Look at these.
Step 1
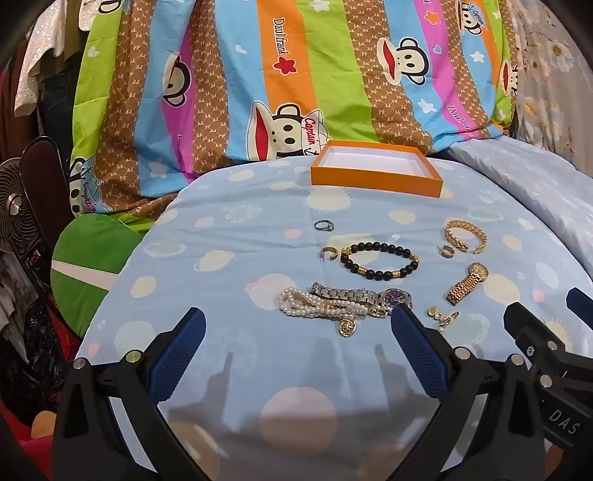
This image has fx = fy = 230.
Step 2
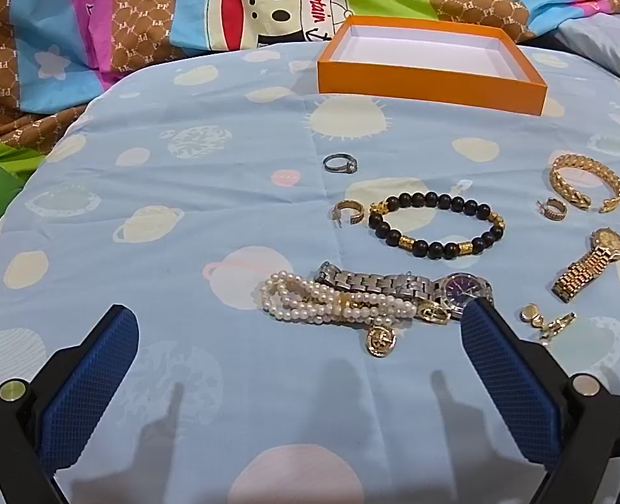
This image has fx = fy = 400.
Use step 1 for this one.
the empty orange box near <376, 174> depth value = 304 mm
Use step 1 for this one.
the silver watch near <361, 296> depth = 169 mm
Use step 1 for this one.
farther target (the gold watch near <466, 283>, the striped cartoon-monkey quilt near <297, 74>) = the striped cartoon-monkey quilt
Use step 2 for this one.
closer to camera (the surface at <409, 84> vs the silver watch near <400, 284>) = the silver watch near <400, 284>
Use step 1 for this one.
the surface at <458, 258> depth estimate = 196 mm
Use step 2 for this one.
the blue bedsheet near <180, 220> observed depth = 231 mm
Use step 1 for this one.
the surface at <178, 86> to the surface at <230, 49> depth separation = 72 mm
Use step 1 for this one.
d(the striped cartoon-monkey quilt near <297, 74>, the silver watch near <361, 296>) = 601 mm
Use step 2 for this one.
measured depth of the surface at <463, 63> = 389 mm
